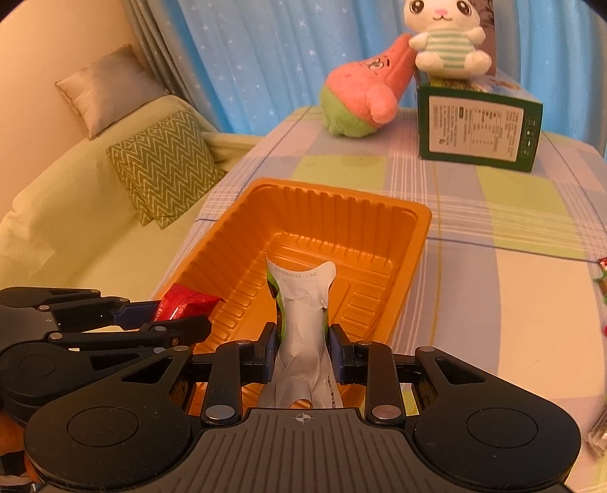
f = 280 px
what depth is the orange plastic tray at pixel (413, 212) at
A rough figure will do. -> 256 mm
please estimate depth for the surface at (438, 322)
A rough figure will do. -> 244 mm
Distance of the surface at (143, 348) from the lens? A rough figure will do. -> 114 mm
What's the distance from my viewpoint to the surface at (345, 168)? A rough figure will do. -> 431 mm
please estimate depth for the surface at (401, 144)
A rough figure will do. -> 449 mm
Depth of the surface at (292, 283) from the viewer? A rough figure will do. -> 149 mm
